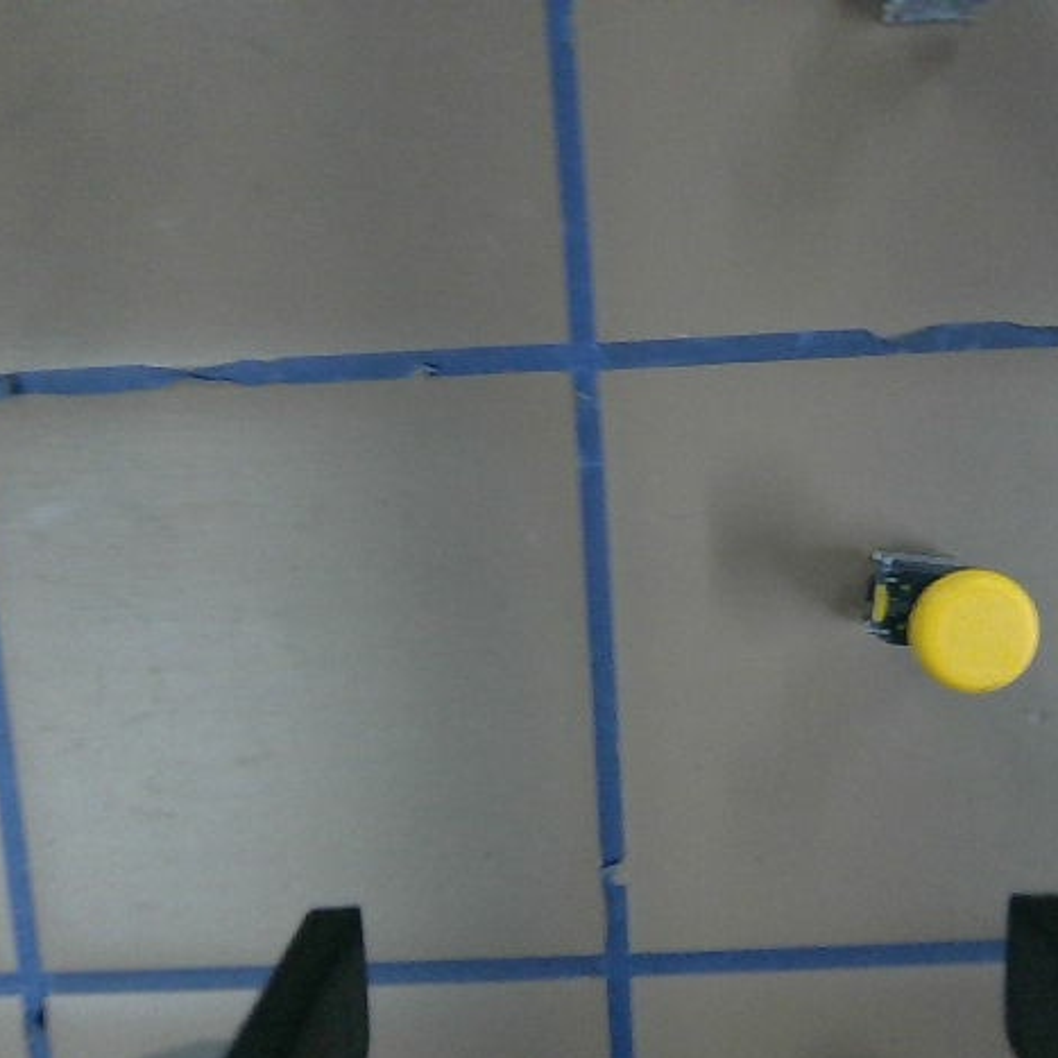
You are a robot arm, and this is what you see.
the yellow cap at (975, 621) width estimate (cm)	3.8
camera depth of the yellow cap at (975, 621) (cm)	31.7
